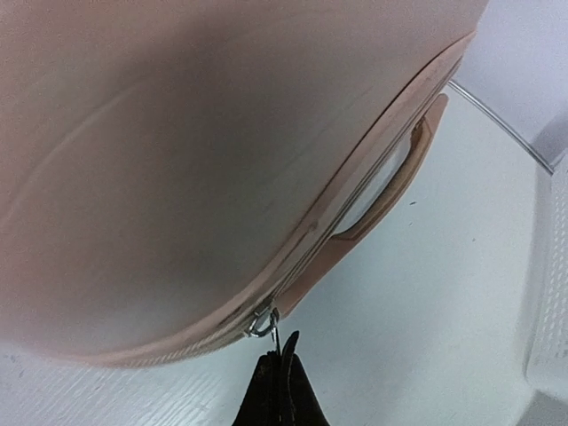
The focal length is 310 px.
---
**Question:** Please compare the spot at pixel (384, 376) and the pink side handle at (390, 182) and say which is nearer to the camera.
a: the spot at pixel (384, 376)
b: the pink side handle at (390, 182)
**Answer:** a

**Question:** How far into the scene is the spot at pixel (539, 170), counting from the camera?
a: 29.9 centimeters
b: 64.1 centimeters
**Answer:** a

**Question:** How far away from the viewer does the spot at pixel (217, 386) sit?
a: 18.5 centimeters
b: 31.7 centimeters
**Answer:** a

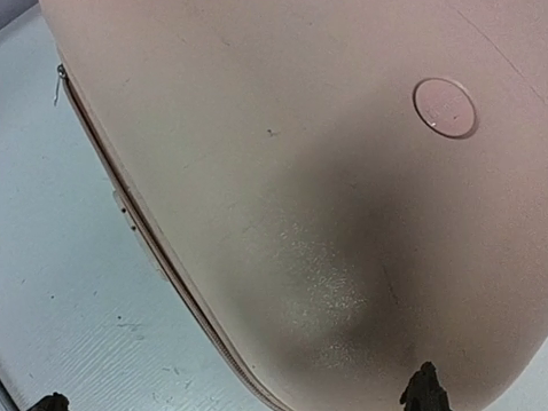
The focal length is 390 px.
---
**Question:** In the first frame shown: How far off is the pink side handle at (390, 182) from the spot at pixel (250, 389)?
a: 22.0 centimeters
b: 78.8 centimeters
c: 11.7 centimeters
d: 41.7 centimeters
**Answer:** a

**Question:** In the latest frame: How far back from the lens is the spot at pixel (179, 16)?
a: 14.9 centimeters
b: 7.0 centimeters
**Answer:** a

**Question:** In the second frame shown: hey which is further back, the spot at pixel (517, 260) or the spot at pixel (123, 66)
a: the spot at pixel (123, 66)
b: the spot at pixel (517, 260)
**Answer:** a

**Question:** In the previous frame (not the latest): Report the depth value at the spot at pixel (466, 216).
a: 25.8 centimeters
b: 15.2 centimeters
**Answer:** a

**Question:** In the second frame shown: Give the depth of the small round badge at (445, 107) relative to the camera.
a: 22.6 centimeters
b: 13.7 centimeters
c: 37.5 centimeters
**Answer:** b

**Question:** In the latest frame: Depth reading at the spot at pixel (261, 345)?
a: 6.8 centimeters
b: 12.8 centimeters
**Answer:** b

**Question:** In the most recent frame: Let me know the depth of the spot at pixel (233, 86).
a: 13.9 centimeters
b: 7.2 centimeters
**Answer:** a

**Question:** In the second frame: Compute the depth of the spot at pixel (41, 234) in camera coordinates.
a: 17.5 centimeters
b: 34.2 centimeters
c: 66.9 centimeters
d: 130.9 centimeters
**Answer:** b

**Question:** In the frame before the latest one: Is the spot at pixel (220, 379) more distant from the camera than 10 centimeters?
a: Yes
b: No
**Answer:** a

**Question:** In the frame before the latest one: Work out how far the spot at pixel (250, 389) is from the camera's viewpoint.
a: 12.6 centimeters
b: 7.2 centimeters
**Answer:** b

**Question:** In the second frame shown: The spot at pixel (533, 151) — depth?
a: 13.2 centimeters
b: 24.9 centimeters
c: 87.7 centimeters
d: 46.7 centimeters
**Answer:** a

